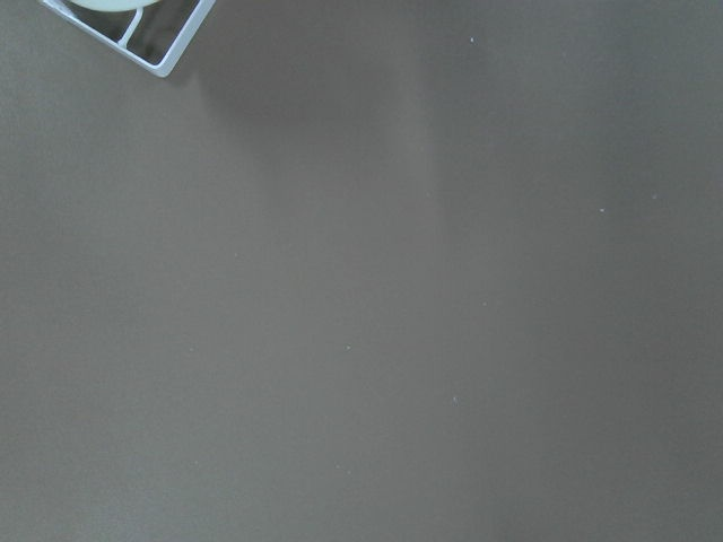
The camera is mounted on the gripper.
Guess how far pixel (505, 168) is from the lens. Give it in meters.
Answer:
Pixel (505, 168) sits about 0.327 meters away.
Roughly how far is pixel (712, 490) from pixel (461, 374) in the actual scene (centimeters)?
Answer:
roughly 18.4 centimeters
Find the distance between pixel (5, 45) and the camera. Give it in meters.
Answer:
Approximately 0.303 meters.
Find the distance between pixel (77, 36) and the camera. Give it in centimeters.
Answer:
The depth is 30.7 centimeters.
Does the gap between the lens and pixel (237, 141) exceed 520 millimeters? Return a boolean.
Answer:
False
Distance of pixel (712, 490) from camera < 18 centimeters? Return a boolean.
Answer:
False
